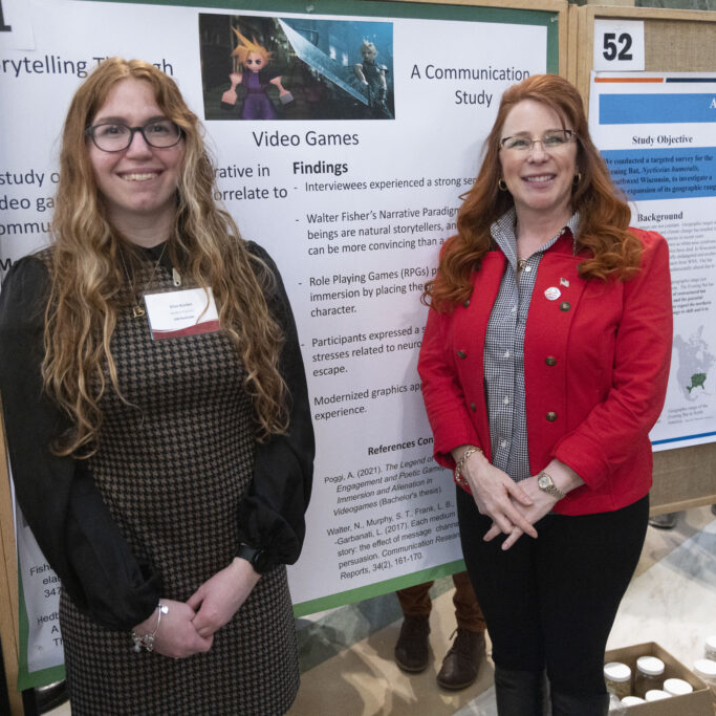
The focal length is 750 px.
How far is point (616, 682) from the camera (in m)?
2.373
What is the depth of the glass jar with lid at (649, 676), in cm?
238.3
